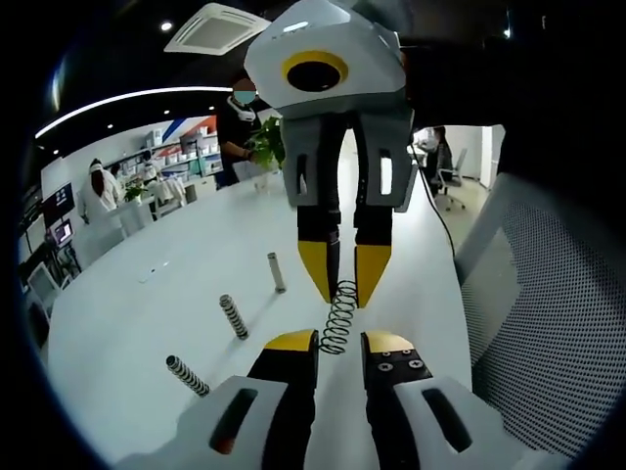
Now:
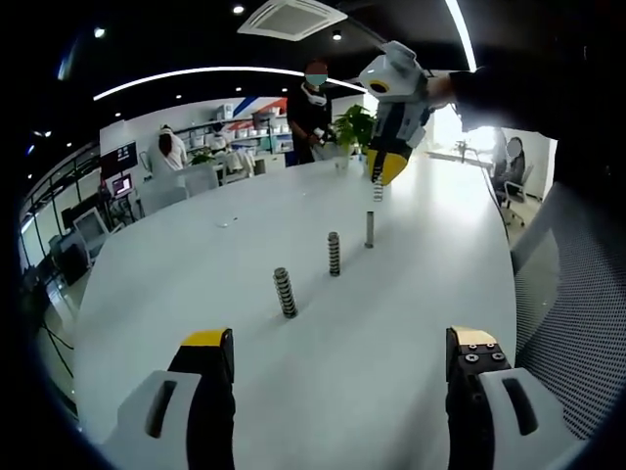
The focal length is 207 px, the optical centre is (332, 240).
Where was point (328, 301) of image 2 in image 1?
[236, 368]
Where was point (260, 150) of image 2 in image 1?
[191, 174]
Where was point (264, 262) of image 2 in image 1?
[176, 323]
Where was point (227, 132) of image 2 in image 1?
[157, 160]
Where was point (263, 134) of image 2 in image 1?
[192, 157]
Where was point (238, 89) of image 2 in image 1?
[166, 112]
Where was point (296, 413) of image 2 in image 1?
out of view
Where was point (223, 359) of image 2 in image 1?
on the gripper
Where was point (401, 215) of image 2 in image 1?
hidden
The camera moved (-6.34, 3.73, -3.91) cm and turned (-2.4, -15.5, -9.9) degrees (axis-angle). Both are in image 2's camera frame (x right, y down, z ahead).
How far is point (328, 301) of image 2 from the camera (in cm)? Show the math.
Match in image 1: (236, 368)
Lens distortion: too large to triangulate
Estimated depth ≈ 22.8 cm
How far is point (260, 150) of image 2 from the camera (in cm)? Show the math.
Match in image 1: (191, 174)
Lens distortion: too large to triangulate
Estimated depth ≈ 338.9 cm
